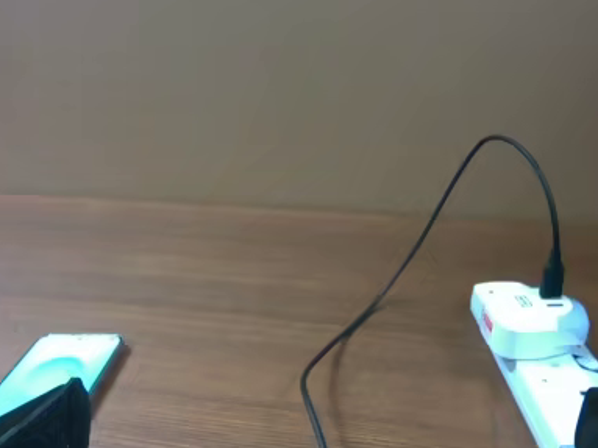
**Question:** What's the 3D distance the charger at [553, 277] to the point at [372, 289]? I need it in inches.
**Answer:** Approximately 7.0 inches.

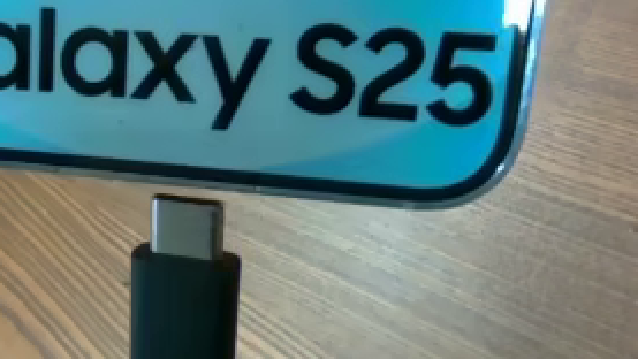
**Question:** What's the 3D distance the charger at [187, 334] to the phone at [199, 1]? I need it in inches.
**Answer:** Approximately 1.5 inches.

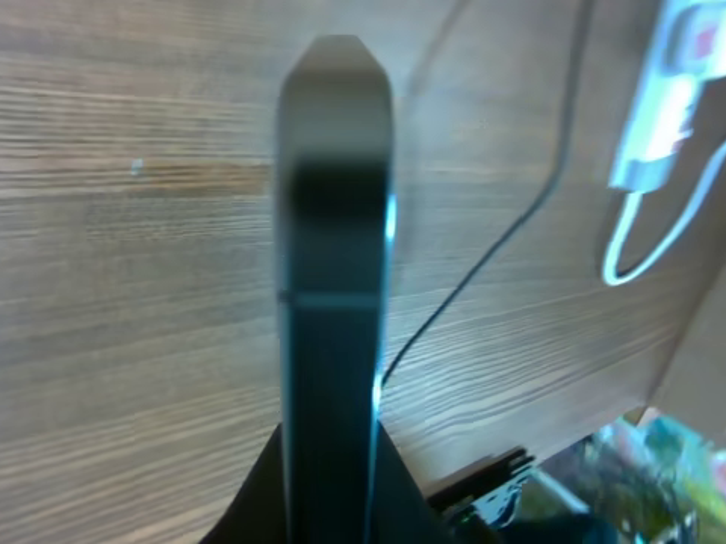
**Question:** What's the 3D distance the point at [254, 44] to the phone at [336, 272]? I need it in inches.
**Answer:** Approximately 7.9 inches.

